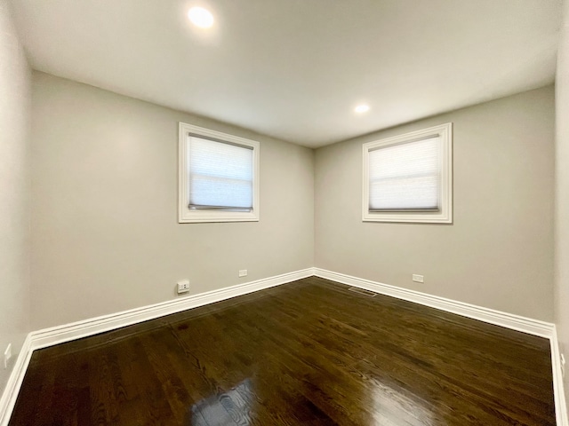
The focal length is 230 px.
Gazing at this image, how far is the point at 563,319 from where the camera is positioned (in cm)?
161

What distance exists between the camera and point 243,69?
7.03ft

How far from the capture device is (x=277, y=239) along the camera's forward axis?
13.5ft

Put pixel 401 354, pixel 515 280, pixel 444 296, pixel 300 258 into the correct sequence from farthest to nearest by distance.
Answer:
pixel 300 258 → pixel 444 296 → pixel 515 280 → pixel 401 354

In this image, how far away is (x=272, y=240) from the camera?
4039mm

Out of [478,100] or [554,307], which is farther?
[478,100]

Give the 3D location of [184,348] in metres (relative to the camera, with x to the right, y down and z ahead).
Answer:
(-0.92, 1.24, 2.12)

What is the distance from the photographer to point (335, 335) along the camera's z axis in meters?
2.35

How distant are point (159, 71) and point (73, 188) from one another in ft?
4.70

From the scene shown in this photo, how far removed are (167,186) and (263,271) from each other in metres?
1.98

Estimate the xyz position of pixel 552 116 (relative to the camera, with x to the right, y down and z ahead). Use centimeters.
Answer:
(269, -97, 232)

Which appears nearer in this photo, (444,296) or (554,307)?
(554,307)

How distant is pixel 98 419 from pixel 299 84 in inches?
119

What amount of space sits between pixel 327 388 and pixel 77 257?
259 centimetres

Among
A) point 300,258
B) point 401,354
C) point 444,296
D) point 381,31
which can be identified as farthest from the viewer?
point 300,258

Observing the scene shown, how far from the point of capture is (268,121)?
3.32 metres

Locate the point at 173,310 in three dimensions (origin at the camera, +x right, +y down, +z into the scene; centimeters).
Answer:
(-139, 122, 290)

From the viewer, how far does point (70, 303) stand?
2277 millimetres

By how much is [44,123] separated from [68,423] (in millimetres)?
2439

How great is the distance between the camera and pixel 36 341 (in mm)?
2096

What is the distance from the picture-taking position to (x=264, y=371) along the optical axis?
5.91 feet

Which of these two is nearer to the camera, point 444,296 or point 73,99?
point 73,99

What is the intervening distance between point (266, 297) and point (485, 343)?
251 centimetres
